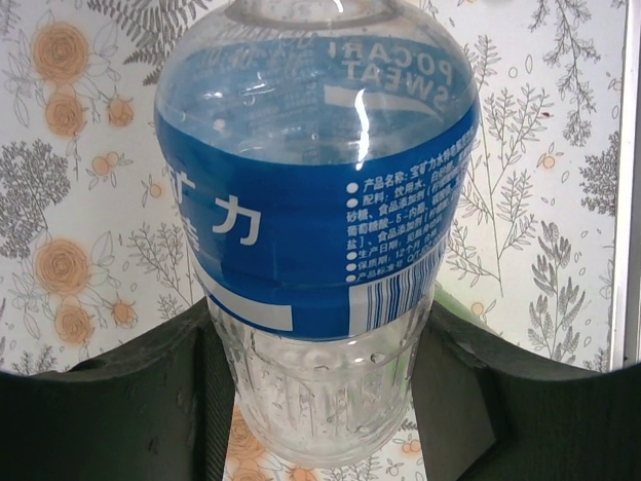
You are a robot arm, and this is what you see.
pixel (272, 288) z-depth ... 7.4 centimetres.
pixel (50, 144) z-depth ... 27.6 centimetres.
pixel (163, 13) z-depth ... 26.5 centimetres.
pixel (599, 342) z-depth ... 27.1 centimetres.
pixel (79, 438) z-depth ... 5.6 centimetres.
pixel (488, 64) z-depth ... 25.9 centimetres.
